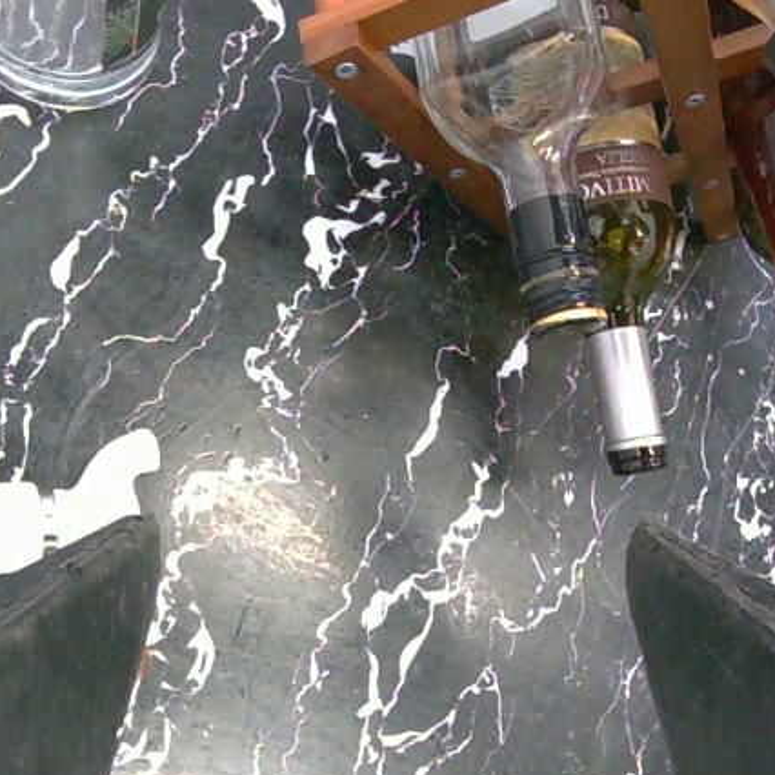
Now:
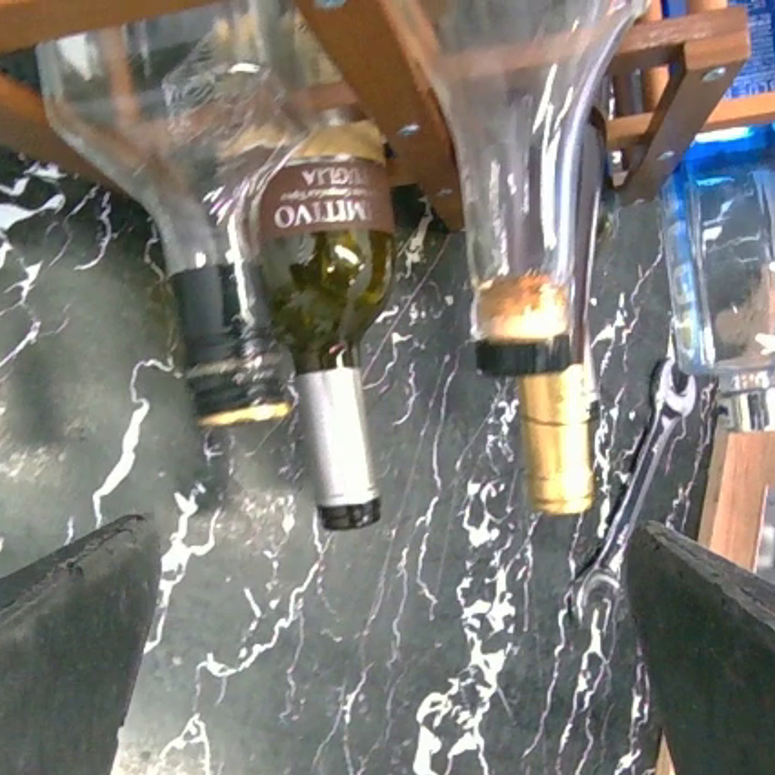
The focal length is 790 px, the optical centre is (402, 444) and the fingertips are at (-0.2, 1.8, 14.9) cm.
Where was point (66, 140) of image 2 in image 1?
[431, 119]
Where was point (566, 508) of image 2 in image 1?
out of view
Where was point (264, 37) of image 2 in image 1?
[588, 10]
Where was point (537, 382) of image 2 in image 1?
out of view
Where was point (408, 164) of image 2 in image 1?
[680, 155]
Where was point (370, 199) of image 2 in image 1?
[653, 176]
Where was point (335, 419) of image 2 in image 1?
[625, 372]
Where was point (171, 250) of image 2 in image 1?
[509, 191]
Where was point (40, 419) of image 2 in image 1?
[366, 389]
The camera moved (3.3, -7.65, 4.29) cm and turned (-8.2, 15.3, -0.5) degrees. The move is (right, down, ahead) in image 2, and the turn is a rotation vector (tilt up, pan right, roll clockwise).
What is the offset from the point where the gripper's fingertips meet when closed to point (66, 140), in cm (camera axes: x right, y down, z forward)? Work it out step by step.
Match in image 1: (431, 119)
Lens distortion: small
With the camera's turn undone = (431, 119) rotated by (8.2, -15.3, 0.5) degrees = (214, -35)
Disparity in y = -35 - 140 = -175 px
Pixels from centre = -35 - 444 = -479 px
Depth = (focal length * move down - pixels from centre * move ahead) / disparity = (790 * (-7.65) - (-479) * 4.29) / (-175) = (-6043.5 - (-2054.91)) / (-175) = -3988.59 / (-175) = 22.8 cm
Right of the camera ~ -9.8 cm
Down from the camera ~ -8.9 cm
Offset = (right, down, depth) - fingertips = (-9.8, -8.9, 22.8) - (-0.2, 1.8, 14.9) = (-9.6, -10.7, 7.9) cm
Between the fingers? no
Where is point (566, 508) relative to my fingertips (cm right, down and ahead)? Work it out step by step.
Match in image 1: out of view, so can't triangulate
Depth ~ 33.2 cm
Right of the camera = (x - centre x) * depth / focal length = (566 - 402) * 33.2 / 790 = 6.9 cm
Down from the camera = (y - centre y) * depth / focal length = (508 - 444) * 33.2 / 790 = 2.7 cm
Offset = (right, down, depth) - fingertips = (6.9, 2.7, 33.2) - (-0.2, 1.8, 14.9) = (7.1, 0.9, 18.3) cm
Between the fingers? no
